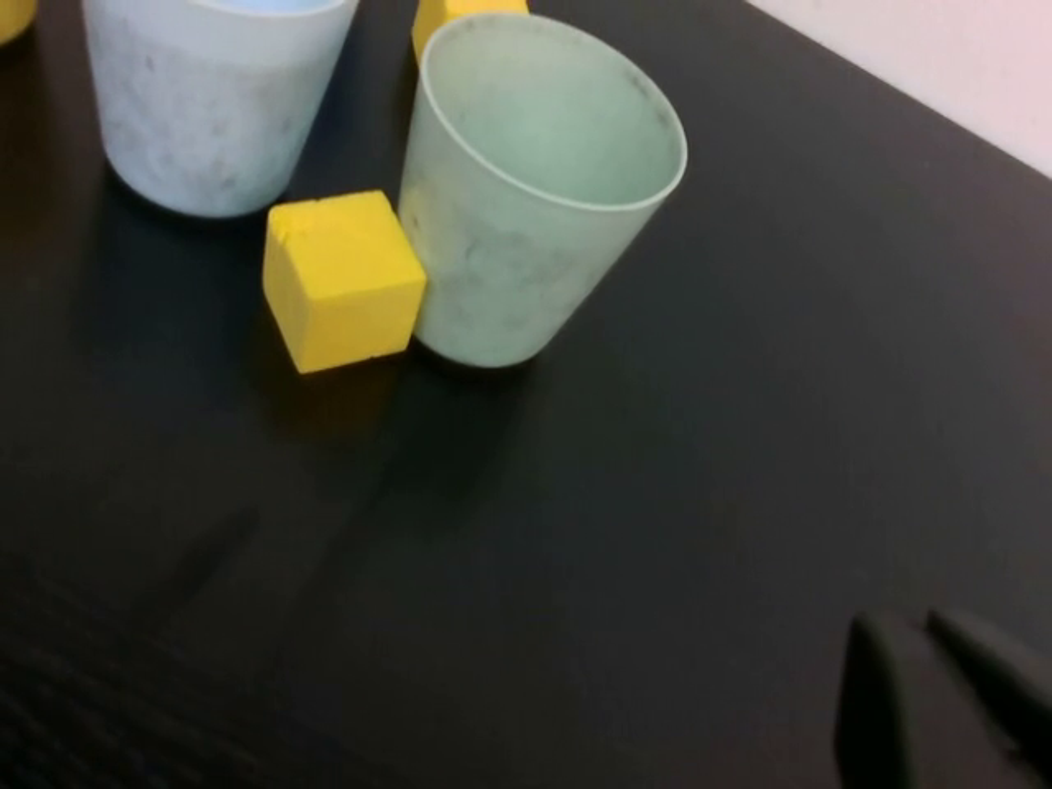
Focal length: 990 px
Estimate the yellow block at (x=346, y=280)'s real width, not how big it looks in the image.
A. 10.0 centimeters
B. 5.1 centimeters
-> B
